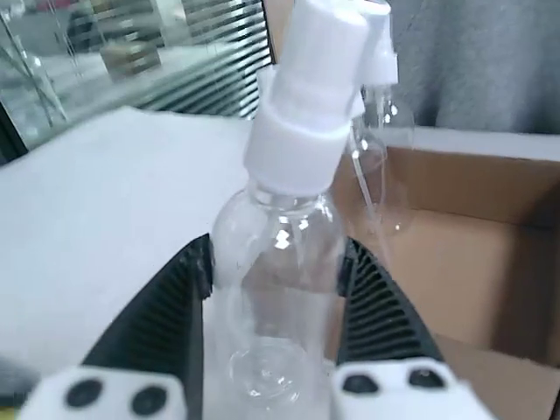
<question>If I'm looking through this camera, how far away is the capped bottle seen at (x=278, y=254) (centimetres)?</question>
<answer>Around 11.0cm.</answer>
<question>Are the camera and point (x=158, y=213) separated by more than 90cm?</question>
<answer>no</answer>
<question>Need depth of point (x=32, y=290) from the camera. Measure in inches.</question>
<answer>The depth is 13.3in.</answer>
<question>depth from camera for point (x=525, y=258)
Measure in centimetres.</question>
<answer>About 27.6cm from the camera.</answer>
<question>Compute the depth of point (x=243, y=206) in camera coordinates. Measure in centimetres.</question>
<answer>It's about 11.0cm away.</answer>
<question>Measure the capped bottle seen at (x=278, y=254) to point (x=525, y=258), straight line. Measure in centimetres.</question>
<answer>Estimated: 23.7cm.</answer>
